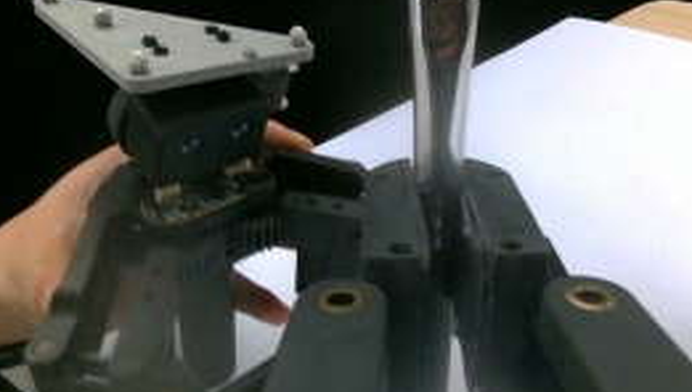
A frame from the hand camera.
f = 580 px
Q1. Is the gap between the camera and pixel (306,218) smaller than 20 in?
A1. yes

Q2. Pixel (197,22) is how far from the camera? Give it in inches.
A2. approximately 8.0 in

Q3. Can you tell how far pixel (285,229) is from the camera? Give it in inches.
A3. approximately 8.4 in

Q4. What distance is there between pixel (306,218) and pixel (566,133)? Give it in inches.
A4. approximately 9.9 in

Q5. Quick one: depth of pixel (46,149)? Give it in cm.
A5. approximately 113.6 cm

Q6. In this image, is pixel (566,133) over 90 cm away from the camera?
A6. no

